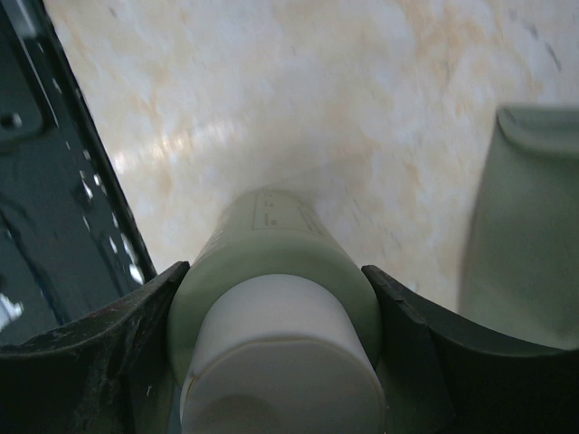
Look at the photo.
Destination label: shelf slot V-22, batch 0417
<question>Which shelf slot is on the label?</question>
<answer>V-22</answer>
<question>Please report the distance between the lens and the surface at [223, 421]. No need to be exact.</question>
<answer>3 inches</answer>
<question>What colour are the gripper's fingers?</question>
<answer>Black</answer>
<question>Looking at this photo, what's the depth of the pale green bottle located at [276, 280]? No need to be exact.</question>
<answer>4 inches</answer>
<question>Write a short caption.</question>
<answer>A gripper holds a pale green container with a whitish cap above a marbled surface.</answer>
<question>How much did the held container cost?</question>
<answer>The photo can't show what it cost.</answer>
